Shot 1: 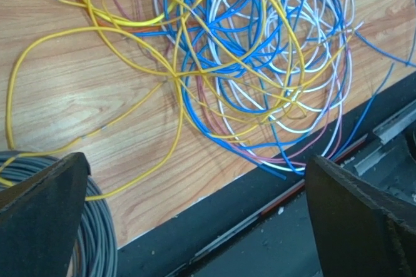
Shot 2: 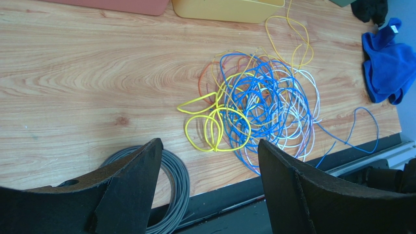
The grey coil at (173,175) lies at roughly 28 cm from the camera.
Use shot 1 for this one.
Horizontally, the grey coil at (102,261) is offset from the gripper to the left.
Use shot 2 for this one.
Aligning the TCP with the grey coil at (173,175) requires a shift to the left.
